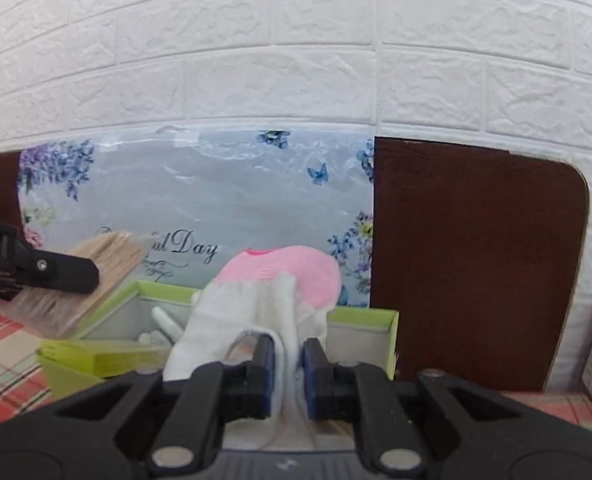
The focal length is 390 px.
Operator: What distance separates the pink-and-white glove at 280,290 from the camera?
Robot: 16.2 cm
Operator: am i right that pixel 489,169 is further from camera than pixel 180,389
Robot: yes
Operator: If you measured from the camera, would pixel 233,229 or pixel 439,421 be closer?
Robot: pixel 439,421
Operator: Which has the lower depth value, pixel 70,88 or pixel 420,98?
Robot: pixel 420,98
Operator: how far away is pixel 409,231 from the camera in this shot
Robot: 33.9 cm
Operator: what is distance between pixel 180,389 and the pink-and-white glove at 280,290
Robot: 8.4 cm
Operator: Compute the norm of the vector from pixel 409,231 to pixel 420,98.
Robot: 12.4 cm
Operator: What is the true 3D distance from pixel 439,421 to pixel 70,88?
Robot: 53.4 cm
